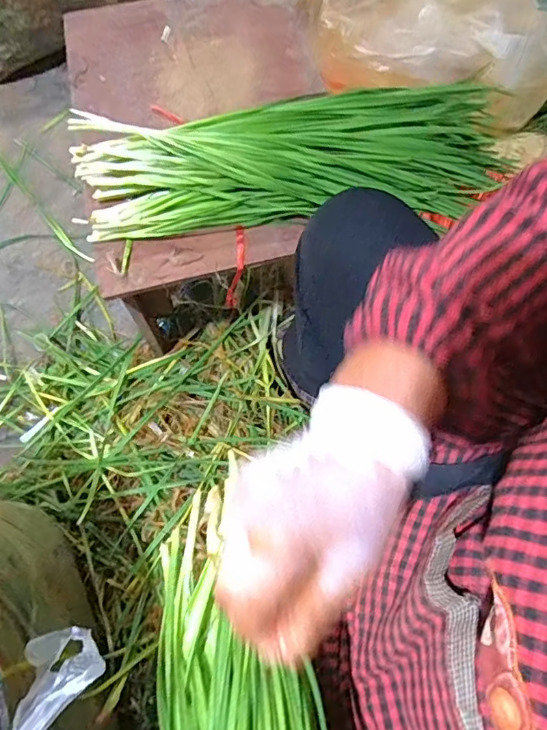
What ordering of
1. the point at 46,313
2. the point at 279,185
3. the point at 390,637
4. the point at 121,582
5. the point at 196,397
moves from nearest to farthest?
the point at 390,637
the point at 279,185
the point at 121,582
the point at 196,397
the point at 46,313

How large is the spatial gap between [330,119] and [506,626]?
562mm

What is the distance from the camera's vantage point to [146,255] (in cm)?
58.5

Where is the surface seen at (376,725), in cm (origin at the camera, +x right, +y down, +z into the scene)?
(7.0, 24.5, 35.1)

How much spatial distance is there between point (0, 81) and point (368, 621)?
3.943ft

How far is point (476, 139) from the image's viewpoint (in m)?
0.689

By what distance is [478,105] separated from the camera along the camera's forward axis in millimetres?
700

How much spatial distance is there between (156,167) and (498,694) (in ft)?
1.790

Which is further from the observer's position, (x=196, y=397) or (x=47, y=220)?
(x=47, y=220)

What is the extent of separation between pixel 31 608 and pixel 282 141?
56.3 centimetres

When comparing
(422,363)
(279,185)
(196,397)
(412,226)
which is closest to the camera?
(422,363)

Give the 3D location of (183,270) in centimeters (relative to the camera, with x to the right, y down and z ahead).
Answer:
(-10.2, -10.6, 58.1)

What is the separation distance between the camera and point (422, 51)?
0.788 m

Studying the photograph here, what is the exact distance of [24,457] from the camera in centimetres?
79.6

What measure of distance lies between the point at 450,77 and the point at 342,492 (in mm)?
793

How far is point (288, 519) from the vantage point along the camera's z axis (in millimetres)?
241

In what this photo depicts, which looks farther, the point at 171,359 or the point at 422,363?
the point at 171,359

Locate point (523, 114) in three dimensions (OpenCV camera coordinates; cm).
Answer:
(49.3, -49.4, 101.4)

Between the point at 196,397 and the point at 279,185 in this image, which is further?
the point at 196,397

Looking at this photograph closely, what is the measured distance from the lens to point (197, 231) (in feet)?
1.930

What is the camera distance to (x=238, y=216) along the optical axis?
23.02 inches

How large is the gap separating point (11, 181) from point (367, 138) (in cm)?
70.8

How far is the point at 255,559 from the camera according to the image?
0.239 metres
